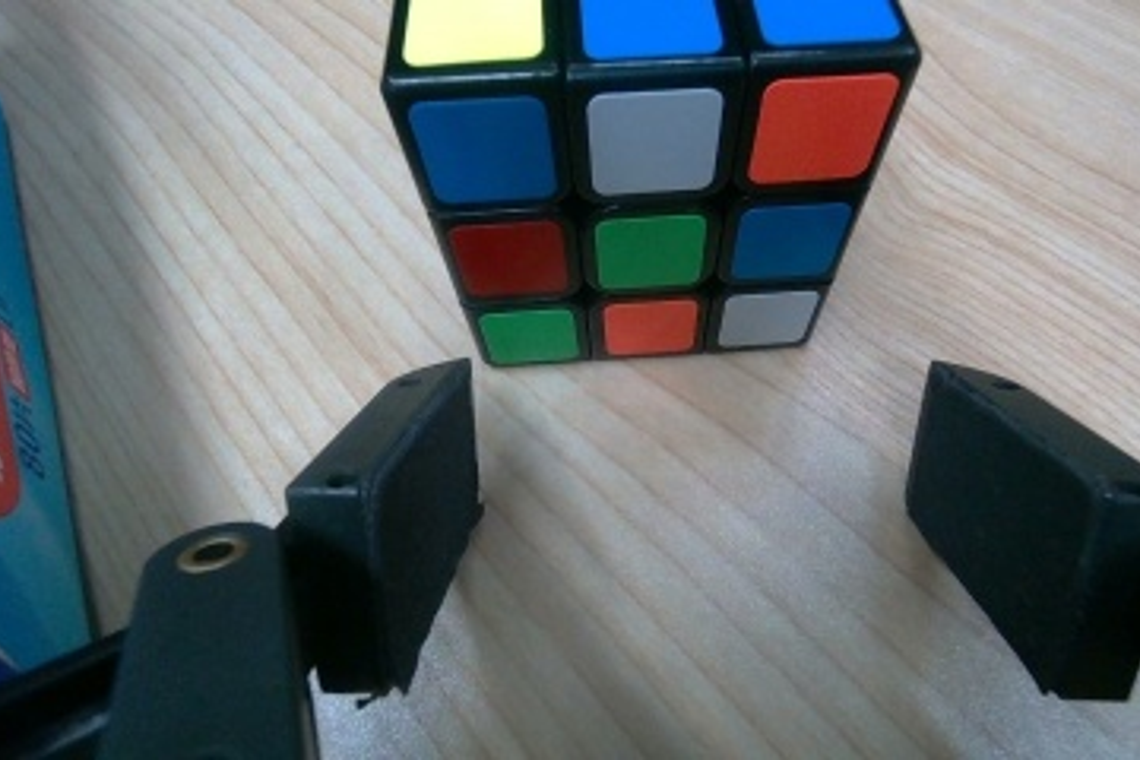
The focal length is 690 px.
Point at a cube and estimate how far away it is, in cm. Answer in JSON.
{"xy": [653, 175], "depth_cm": 8.0}
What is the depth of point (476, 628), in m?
0.096
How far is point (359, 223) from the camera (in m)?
0.134
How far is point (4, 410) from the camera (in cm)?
9.0
